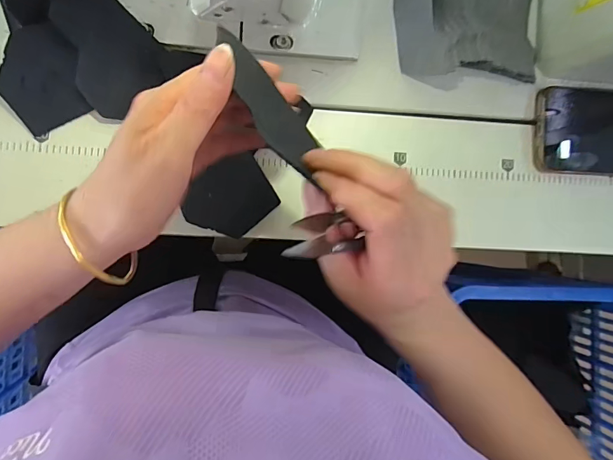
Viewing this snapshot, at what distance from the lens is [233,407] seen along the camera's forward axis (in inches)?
7.27

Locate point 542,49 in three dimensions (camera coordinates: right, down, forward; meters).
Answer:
(0.200, -0.158, 0.367)

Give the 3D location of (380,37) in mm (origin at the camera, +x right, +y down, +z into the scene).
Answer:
(61, -167, 347)

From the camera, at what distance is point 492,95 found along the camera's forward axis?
0.373 meters

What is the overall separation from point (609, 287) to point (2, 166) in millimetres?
721

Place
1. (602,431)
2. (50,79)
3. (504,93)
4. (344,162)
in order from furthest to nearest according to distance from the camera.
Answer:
(602,431) > (504,93) > (50,79) > (344,162)

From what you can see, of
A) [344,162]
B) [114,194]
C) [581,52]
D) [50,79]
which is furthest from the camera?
[581,52]

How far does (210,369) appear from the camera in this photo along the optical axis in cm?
19.9

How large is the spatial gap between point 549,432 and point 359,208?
25.1 centimetres

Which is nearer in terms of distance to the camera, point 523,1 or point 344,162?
point 344,162

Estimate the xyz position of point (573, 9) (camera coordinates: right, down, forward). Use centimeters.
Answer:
(20.7, -17.6, 33.4)

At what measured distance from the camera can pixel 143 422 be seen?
0.166 metres

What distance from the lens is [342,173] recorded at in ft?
0.695

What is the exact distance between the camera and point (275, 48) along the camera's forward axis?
32.3 centimetres

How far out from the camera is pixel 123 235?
0.196 metres

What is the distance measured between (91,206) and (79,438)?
0.324ft

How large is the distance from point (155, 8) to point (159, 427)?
291 millimetres

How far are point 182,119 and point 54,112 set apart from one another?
184 millimetres

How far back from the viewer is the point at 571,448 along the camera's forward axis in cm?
33.0

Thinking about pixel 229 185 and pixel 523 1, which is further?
pixel 523 1

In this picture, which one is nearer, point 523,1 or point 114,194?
point 114,194

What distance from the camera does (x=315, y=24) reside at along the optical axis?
33.1cm

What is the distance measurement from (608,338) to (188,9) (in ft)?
2.842
